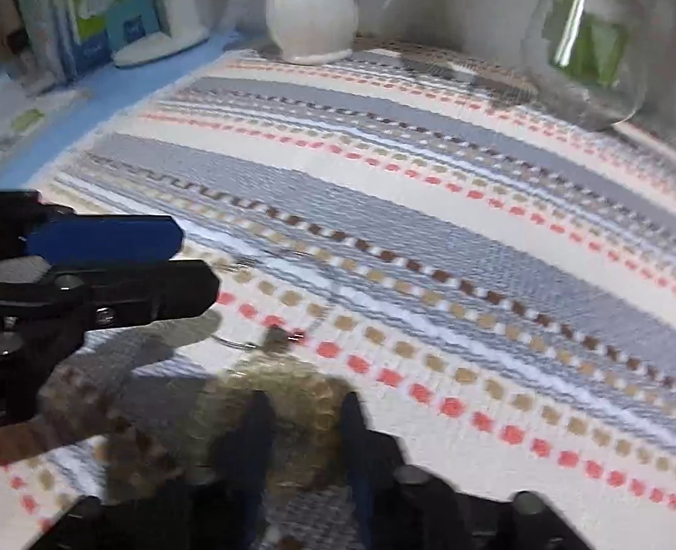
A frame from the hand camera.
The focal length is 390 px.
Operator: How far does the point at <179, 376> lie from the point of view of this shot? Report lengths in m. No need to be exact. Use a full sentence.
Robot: The range from the camera to the point at <179, 376> is 0.14 m.
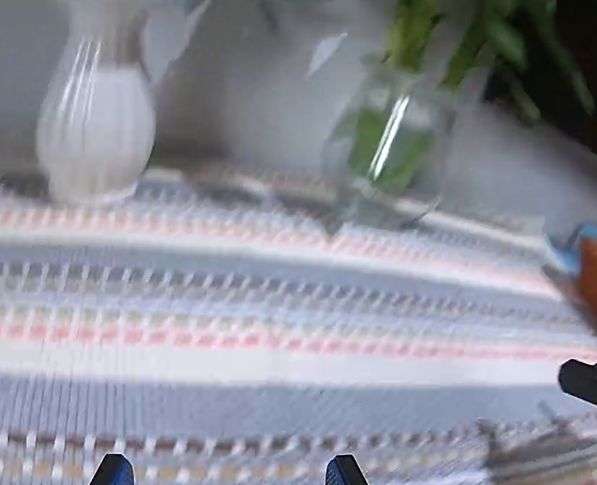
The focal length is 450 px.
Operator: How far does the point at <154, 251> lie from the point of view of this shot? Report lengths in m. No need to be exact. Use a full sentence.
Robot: The range from the camera to the point at <154, 251> is 0.30 m.
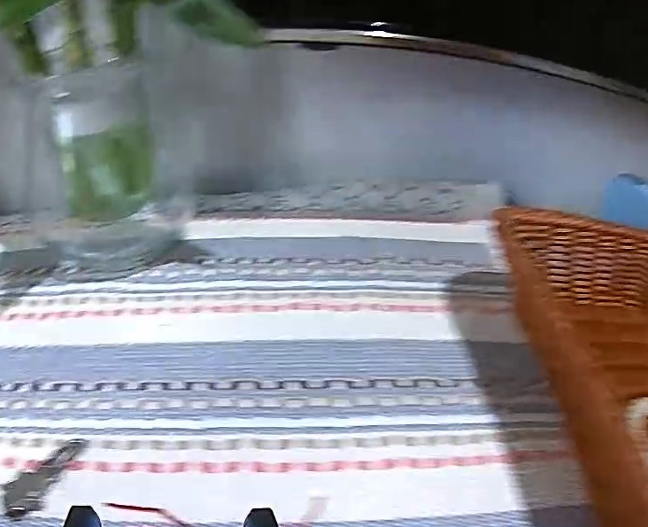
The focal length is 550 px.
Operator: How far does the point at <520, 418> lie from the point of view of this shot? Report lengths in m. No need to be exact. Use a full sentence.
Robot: The range from the camera to the point at <520, 418> is 0.29 m.
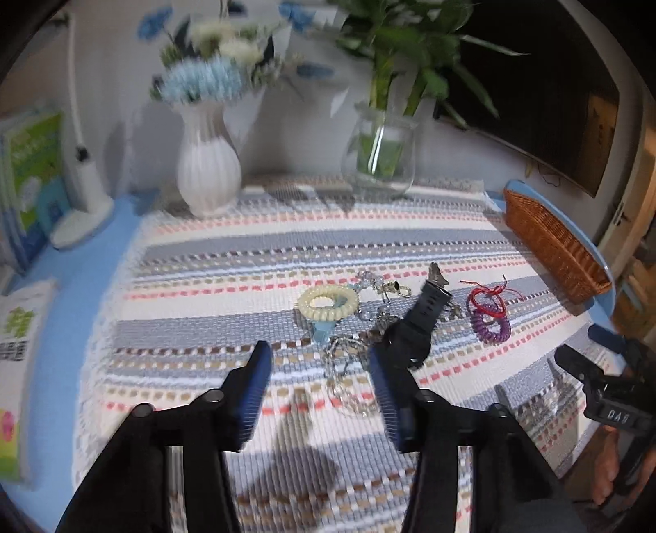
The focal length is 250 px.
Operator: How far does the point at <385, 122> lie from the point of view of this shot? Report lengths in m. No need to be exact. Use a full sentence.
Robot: The range from the camera to the point at <385, 122> is 0.31 m.
